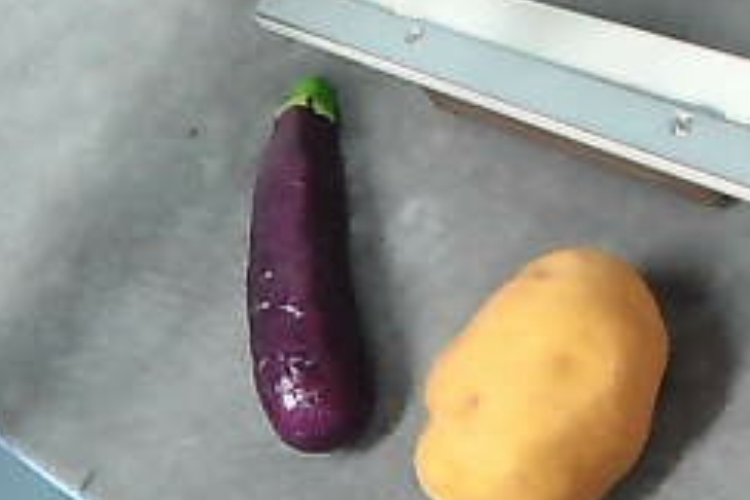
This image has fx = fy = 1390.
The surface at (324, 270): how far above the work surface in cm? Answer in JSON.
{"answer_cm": 2.3}
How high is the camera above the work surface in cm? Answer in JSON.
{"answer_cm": 37.6}
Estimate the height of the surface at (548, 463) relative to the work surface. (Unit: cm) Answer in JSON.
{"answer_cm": 4.3}
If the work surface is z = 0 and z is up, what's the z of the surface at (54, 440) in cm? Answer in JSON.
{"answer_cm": 0.0}
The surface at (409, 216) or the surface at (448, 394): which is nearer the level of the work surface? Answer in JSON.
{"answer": "surface at (409, 216)"}
